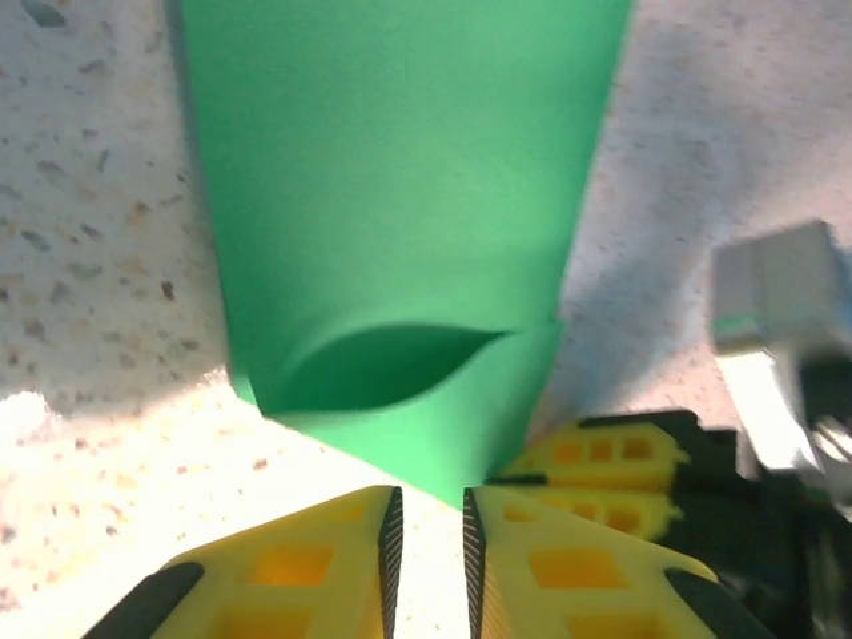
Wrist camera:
how far left or right do the fingers have to go to be in line with the green paper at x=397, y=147
Answer:
left by 0.3 in
How far does the TCP still need to travel forward to reach the level of the green paper?
Answer:
1.6 in
Vertical offset of the green paper w.r.t. gripper axis, end-effector frame.
Answer:
up by 2.2 in
